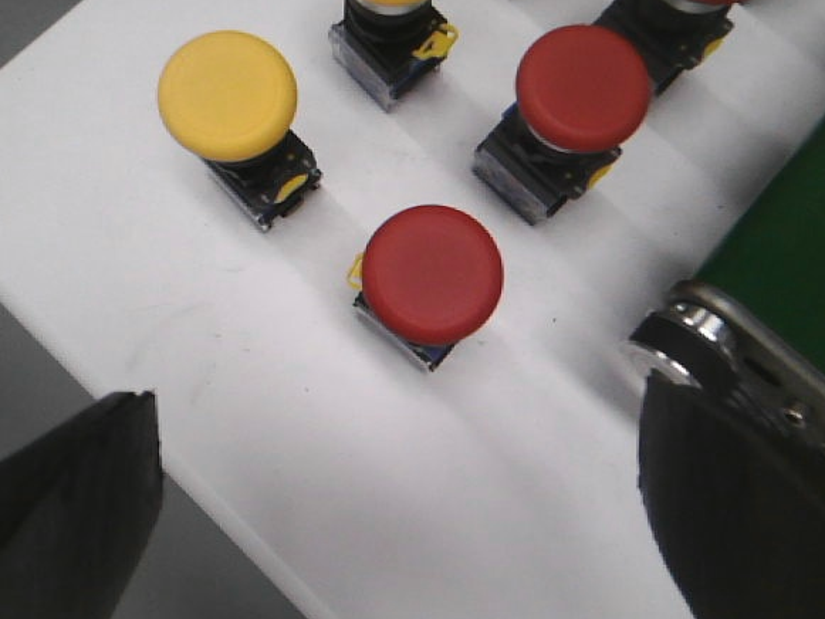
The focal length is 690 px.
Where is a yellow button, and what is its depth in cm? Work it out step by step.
Location: (225, 85)
Endpoints: (158, 96), (296, 96)
Span in pixels = 296 − 158 = 138 px
Actual span ≈ 3.7 cm
Distance = focal length × actual span / span in pixels = 690 × 3.7 / 138 = 18.5 cm
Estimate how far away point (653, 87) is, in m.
0.25
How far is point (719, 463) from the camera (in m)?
0.08
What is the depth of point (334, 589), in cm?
23.4
